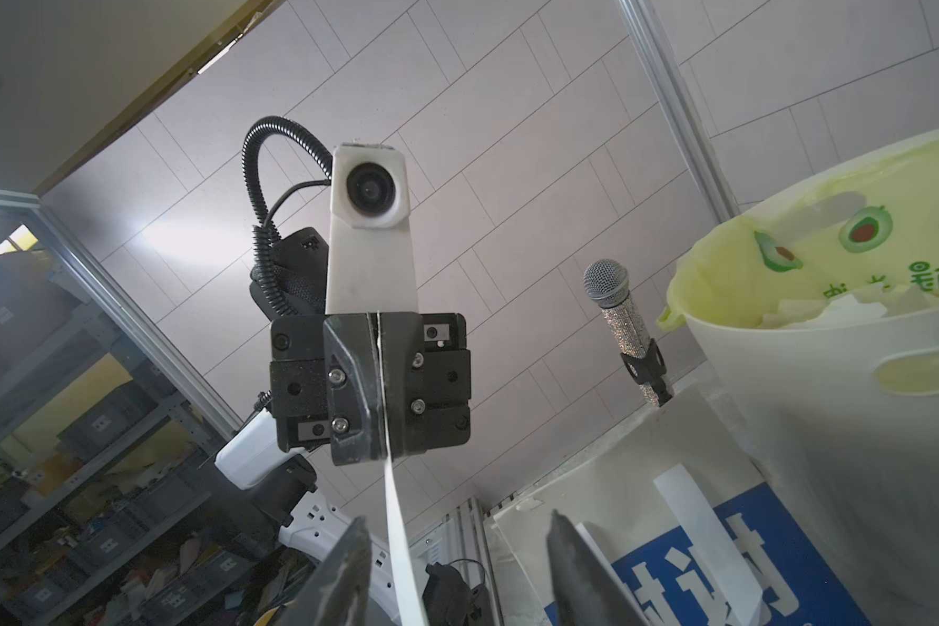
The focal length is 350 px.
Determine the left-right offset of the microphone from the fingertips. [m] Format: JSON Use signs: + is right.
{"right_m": 0.169}
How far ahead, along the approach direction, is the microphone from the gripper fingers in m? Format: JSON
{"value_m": 0.333}
